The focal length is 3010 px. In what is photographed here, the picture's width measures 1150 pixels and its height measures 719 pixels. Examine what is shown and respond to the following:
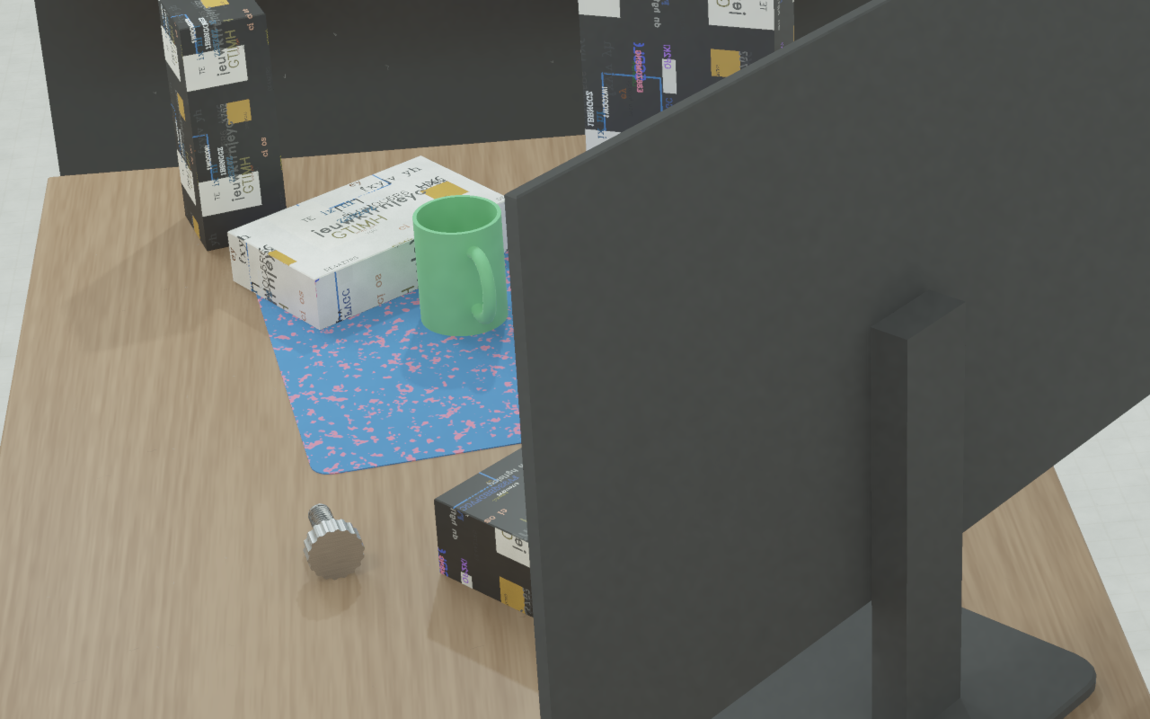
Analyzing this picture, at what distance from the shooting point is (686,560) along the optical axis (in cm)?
159.5

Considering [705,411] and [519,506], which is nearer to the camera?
[705,411]

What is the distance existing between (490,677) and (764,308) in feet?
1.310

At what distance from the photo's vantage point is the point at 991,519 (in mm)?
2004

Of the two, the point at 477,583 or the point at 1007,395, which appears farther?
the point at 477,583

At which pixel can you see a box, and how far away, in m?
[345,243], 2.312 m

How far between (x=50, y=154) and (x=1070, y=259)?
9.613 feet

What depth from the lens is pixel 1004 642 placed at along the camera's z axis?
1.862 m

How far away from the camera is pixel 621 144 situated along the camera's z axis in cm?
144.8

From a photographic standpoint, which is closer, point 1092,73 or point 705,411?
point 705,411

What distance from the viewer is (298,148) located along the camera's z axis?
2727 mm

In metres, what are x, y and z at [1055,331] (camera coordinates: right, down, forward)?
(0.291, -0.017, 1.825)

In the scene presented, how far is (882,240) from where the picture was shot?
164.9cm

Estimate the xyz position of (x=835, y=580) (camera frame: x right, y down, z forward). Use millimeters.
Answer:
(148, 126, 1715)

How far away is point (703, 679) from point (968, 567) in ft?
1.205

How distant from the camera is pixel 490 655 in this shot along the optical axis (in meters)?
1.895

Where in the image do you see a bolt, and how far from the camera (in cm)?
(331,545), 196.8 cm

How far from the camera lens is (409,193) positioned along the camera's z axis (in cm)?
238.3

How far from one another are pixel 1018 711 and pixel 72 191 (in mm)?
1058
